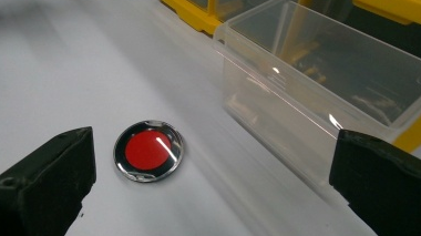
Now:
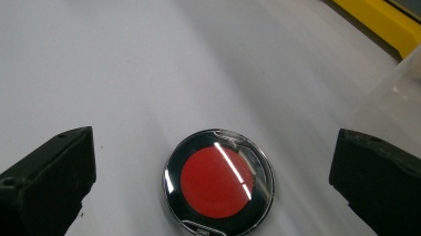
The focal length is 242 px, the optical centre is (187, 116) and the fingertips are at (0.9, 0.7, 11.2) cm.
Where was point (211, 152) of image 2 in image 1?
[144, 134]
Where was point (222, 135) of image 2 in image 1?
[150, 123]
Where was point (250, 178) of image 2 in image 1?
[169, 145]
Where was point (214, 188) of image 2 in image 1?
[147, 154]
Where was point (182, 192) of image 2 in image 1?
[127, 159]
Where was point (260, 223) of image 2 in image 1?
[177, 168]
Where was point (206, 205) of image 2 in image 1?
[142, 163]
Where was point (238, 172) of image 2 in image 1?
[162, 143]
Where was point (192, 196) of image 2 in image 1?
[133, 160]
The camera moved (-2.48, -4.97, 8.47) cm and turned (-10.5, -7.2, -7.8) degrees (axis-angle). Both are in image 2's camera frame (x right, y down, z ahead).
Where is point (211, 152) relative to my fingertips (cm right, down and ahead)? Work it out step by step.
Match in image 1: (144, 134)
Lens distortion: small
Without the rotation = (144, 134) rotated by (10.5, 7.2, 7.8) degrees = (176, 86)
Shift in y = 86 - 152 = -66 px
Pixels from centre = 86 - 116 = -30 px
Depth = (focal length * move down - pixels from centre * move ahead) / shift = (242 * (-4.97) - (-30) * 8.47) / (-66) = (-1202.74 - (-254.1)) / (-66) = -948.64 / (-66) = 14.4 cm
Right of the camera = (x - centre x) * depth / focal length = (211 - 187) * 14.4 / 242 = 1.4 cm
Down from the camera = (y - centre y) * depth / focal length = (152 - 116) * 14.4 / 242 = 2.1 cm
Offset = (right, down, depth) - fingertips = (1.4, 2.1, 14.4) - (0.9, 0.7, 11.2) = (0.5, 1.4, 3.2) cm
Is that point where the fingertips would close? no
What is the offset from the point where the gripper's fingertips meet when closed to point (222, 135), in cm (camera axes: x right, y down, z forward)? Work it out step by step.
Match in image 1: (150, 123)
Lens distortion: small
Without the rotation = (150, 123) rotated by (10.5, 7.2, 7.8) degrees = (183, 76)
Shift in y = 76 - 135 = -59 px
Pixels from centre = 76 - 116 = -40 px
Depth = (focal length * move down - pixels from centre * move ahead) / shift = (242 * (-4.97) - (-40) * 8.47) / (-59) = (-1202.74 - (-338.8)) / (-59) = -863.94 / (-59) = 14.6 cm
Right of the camera = (x - centre x) * depth / focal length = (222 - 187) * 14.6 / 242 = 2.1 cm
Down from the camera = (y - centre y) * depth / focal length = (135 - 116) * 14.6 / 242 = 1.1 cm
Offset = (right, down, depth) - fingertips = (2.1, 1.1, 14.6) - (0.9, 0.7, 11.2) = (1.2, 0.4, 3.4) cm
Is that point where the fingertips would close? no
